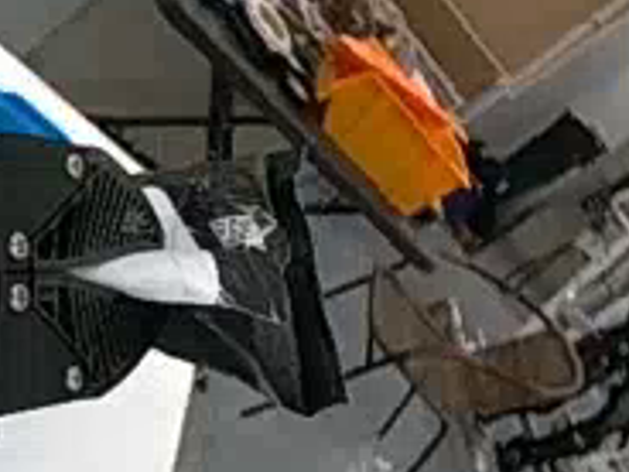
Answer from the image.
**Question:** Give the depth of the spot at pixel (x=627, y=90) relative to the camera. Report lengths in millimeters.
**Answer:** 5085 millimeters

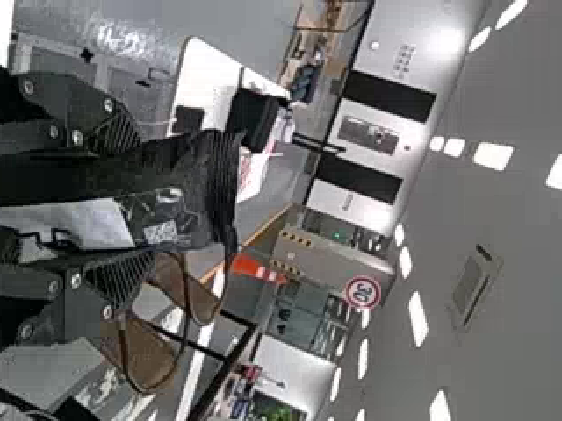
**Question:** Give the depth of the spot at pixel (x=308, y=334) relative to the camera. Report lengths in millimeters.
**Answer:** 11159 millimeters

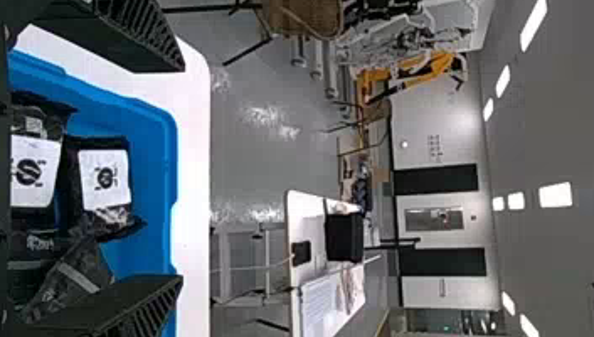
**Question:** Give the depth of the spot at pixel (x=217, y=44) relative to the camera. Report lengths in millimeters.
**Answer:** 2229 millimeters

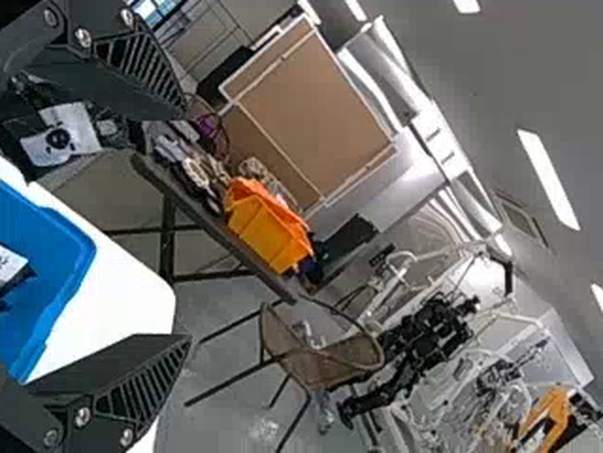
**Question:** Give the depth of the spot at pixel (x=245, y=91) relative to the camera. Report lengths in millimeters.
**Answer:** 3366 millimeters

